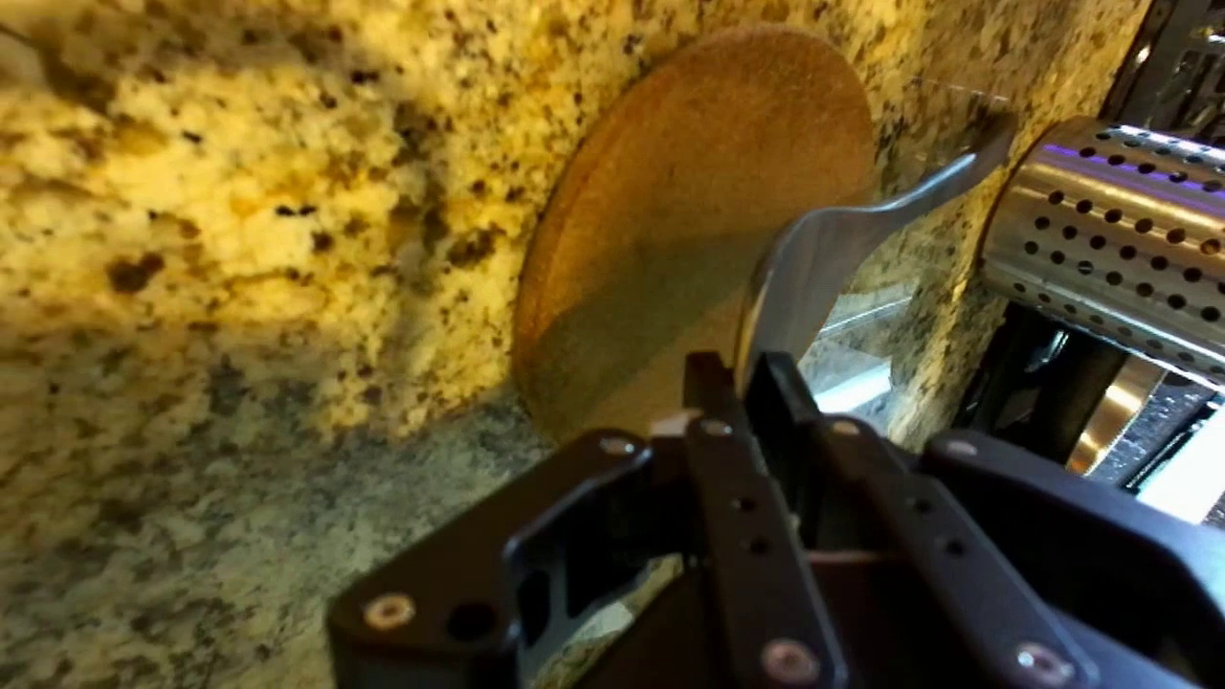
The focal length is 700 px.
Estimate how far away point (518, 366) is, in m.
0.220
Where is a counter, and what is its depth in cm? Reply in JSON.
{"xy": [287, 239], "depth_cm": 16.0}
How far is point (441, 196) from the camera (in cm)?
18.0
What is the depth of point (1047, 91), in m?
0.393
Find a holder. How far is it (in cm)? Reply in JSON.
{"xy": [1110, 231], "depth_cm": 37.7}
